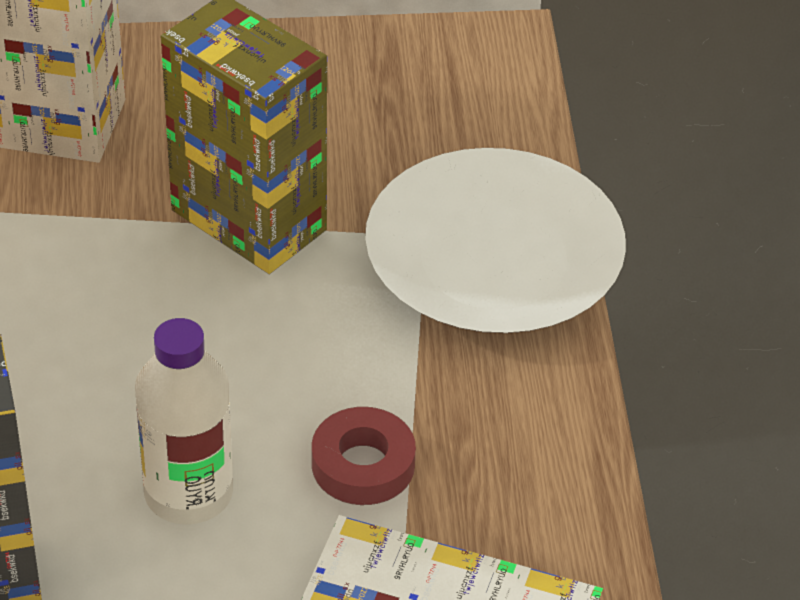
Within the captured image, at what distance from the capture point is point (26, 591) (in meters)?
1.45

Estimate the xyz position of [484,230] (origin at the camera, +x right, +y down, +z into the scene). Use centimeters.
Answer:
(6.0, -4.9, 170.5)

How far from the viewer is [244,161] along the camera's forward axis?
5.297ft

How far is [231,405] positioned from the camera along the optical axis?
1592mm

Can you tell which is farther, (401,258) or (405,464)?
(401,258)

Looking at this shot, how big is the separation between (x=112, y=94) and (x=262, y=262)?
189mm

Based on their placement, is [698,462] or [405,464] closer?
[405,464]

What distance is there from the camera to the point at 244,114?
1583 millimetres

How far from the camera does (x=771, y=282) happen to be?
2.63 metres

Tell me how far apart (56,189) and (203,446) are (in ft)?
1.09

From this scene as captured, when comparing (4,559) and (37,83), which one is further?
(37,83)

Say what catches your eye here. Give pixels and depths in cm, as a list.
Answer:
- bottle (184, 426): 145.3 cm

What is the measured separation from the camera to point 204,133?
64.14 inches

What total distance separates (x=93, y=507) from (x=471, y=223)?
1.171ft

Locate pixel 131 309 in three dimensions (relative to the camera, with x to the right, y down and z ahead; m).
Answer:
(-0.184, 0.007, 1.650)

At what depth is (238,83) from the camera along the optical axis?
5.141ft

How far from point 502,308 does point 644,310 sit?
96.6 cm

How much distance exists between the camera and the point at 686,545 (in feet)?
7.81
